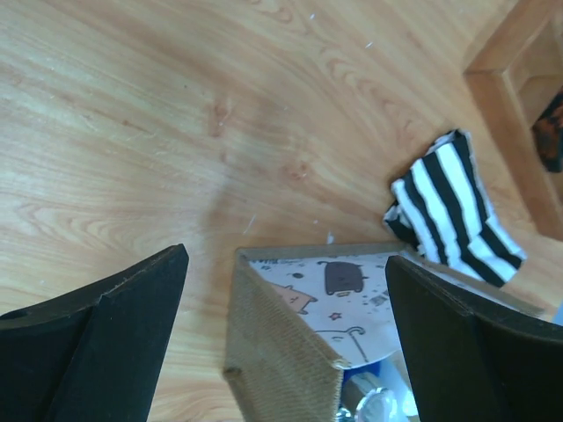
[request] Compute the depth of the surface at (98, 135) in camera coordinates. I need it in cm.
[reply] Roughly 23.8 centimeters.
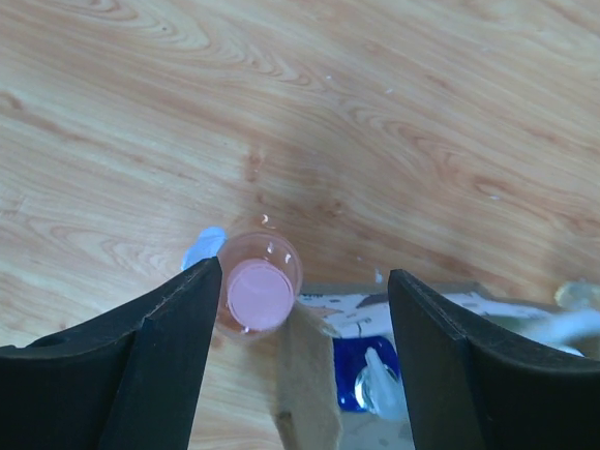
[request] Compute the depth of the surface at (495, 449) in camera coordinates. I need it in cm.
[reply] Roughly 6.7 centimeters.
